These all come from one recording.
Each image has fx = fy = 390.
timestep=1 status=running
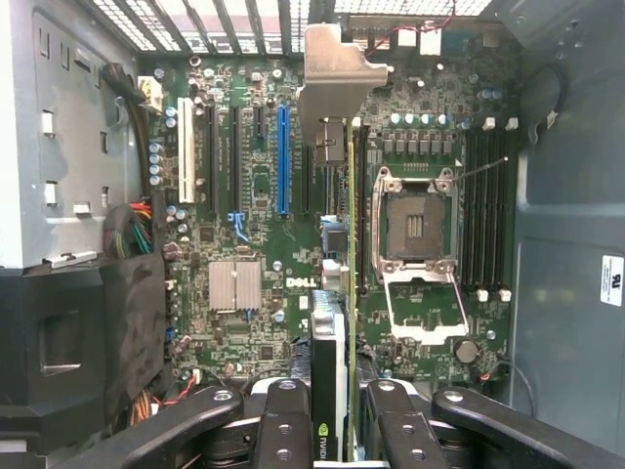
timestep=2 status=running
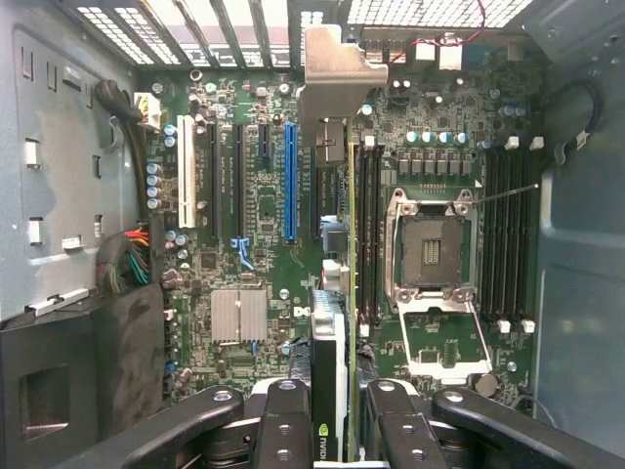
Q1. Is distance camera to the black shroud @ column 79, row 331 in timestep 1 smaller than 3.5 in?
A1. Nope.

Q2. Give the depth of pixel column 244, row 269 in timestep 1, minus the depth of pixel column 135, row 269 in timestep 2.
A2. 2 in.

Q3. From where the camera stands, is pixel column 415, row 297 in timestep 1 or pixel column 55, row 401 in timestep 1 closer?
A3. Pixel column 55, row 401 in timestep 1.

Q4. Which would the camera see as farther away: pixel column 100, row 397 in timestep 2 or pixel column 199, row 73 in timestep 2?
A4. Pixel column 199, row 73 in timestep 2.

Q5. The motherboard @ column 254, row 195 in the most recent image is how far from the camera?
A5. Approximately 12 in.

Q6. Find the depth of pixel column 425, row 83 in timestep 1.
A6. Approximately 13 in.

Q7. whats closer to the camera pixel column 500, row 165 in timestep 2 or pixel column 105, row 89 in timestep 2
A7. Pixel column 105, row 89 in timestep 2.

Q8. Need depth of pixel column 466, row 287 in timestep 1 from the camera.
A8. Approximately 13 in.

